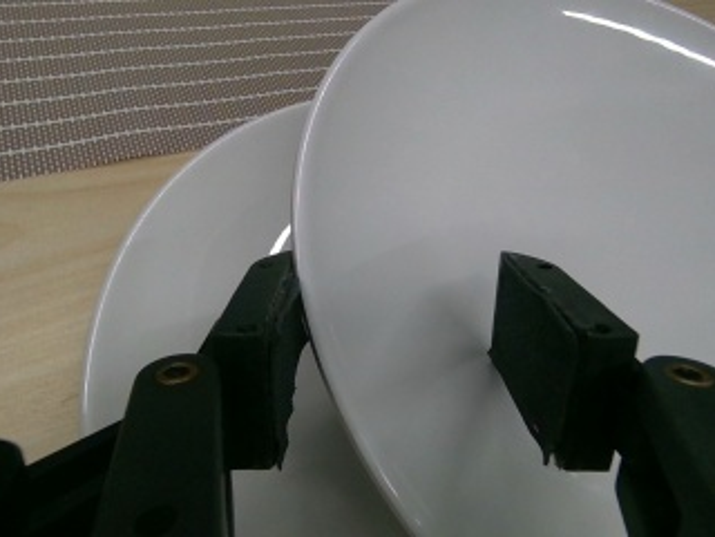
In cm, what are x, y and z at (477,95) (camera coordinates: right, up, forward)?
(3.7, 5.4, 15.1)

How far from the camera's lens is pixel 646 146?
0.17m

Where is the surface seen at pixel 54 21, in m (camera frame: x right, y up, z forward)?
(-0.130, 0.106, 0.207)

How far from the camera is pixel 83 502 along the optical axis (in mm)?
63

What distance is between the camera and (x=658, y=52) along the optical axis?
0.18 m

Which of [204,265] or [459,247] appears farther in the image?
[204,265]

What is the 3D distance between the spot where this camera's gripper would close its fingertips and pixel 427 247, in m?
0.01

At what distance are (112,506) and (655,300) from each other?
0.15 metres

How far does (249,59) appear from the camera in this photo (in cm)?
21.8

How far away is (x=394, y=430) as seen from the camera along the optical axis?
0.290 feet

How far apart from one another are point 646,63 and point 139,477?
20.4cm

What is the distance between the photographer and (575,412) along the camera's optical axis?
0.238 feet

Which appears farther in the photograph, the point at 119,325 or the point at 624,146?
the point at 624,146

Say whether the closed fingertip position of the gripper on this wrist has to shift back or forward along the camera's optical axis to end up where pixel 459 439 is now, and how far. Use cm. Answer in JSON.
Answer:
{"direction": "back", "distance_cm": 2.3}

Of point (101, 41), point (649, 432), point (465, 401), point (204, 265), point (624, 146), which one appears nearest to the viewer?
point (649, 432)

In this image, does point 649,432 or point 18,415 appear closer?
point 649,432

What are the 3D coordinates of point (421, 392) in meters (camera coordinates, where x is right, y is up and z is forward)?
(0.012, -0.024, 0.093)

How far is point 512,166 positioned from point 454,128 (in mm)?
23

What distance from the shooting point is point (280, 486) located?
0.12 meters

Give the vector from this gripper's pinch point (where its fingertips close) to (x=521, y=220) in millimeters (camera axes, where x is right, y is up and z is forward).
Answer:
(38, 22, 28)

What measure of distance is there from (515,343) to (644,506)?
32mm

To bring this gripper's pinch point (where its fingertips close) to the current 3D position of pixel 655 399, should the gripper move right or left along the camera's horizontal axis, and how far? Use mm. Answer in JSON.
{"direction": "right", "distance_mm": 29}

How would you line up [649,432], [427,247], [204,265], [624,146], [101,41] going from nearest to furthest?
[649,432], [427,247], [204,265], [624,146], [101,41]

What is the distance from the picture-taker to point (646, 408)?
65 mm

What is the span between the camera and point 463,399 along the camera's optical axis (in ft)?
0.31

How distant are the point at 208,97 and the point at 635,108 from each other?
6.45 inches
